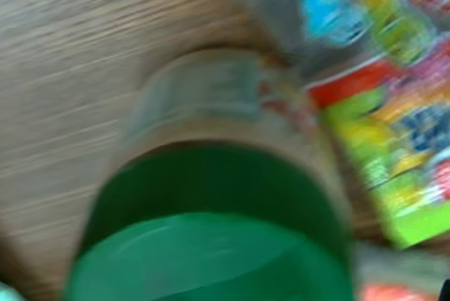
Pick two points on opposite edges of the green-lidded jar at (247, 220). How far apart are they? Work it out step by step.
Physical size ~ 6.0 cm
Endpoints: (88, 220), (346, 220)
Size in pixels = 346 - 88 = 258 px
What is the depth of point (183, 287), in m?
0.100
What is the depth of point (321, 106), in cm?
16.2
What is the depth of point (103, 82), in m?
0.169
